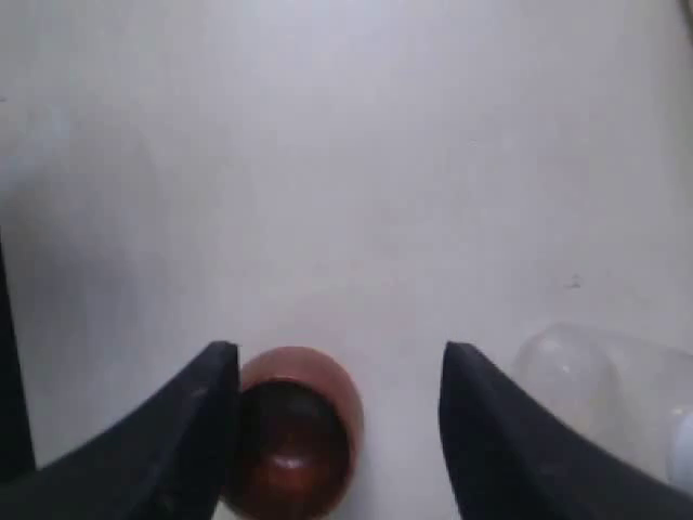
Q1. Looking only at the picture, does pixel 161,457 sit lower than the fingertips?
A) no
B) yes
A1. B

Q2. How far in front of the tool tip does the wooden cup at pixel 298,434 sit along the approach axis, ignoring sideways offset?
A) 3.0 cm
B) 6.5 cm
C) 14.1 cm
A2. C

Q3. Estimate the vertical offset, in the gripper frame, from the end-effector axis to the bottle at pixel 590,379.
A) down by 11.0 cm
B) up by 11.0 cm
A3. A

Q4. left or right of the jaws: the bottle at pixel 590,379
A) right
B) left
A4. A

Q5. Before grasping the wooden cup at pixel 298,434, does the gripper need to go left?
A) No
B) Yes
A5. B

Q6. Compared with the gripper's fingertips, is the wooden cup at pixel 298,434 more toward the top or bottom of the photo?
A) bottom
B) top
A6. A

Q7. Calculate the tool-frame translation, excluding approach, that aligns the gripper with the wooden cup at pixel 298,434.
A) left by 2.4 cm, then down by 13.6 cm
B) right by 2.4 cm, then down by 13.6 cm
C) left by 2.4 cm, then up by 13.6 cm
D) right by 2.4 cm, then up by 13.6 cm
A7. A

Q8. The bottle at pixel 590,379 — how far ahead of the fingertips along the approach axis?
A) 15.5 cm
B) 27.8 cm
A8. A

